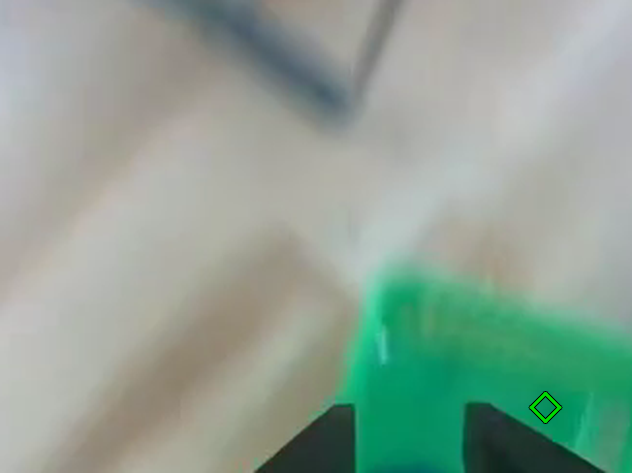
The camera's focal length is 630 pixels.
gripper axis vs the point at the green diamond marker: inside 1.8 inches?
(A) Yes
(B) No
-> B
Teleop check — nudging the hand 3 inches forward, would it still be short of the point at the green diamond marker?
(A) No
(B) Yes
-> B
